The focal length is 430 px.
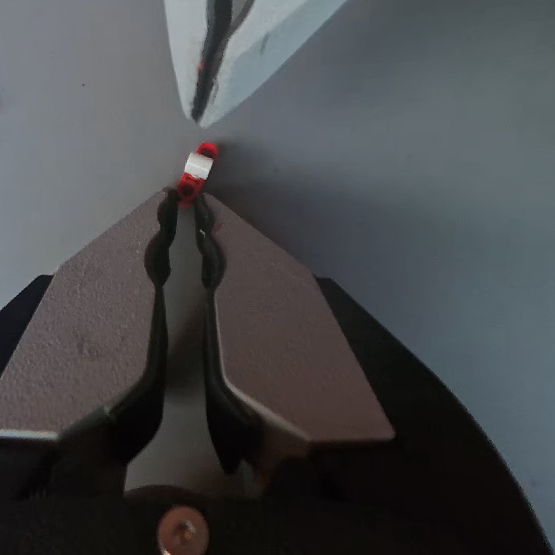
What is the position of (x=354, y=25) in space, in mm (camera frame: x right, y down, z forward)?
(31, -108, 183)

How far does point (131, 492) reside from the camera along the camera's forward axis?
0.430ft

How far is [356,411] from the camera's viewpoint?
74 mm

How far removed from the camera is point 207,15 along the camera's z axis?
0.093 meters

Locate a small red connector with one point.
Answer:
(188,189)

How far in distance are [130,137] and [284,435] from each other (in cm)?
12.0

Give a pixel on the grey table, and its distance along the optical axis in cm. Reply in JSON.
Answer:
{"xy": [395, 223], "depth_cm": 17.5}

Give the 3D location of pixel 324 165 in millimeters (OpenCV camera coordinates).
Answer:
(16, -44, 169)

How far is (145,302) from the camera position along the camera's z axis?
8.6cm

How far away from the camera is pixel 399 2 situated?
7.58 inches

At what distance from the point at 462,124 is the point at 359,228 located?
6.8 centimetres

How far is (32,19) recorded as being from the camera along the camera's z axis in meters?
0.138

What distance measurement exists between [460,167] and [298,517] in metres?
0.167

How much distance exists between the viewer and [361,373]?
80 millimetres

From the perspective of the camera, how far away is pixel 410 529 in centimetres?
6.1
